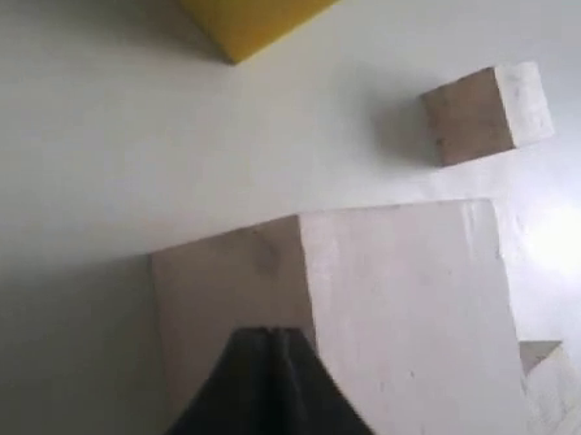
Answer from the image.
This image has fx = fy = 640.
sensor-to-spot at 347,17 distance: 289 millimeters.
viewer distance to the spot at 534,182: 367 millimeters.
depth to the spot at 287,266: 153 millimeters.
distance camera to the spot at 443,397: 171 millimeters.
the spot at 406,273 depth from viewpoint: 170 millimeters.
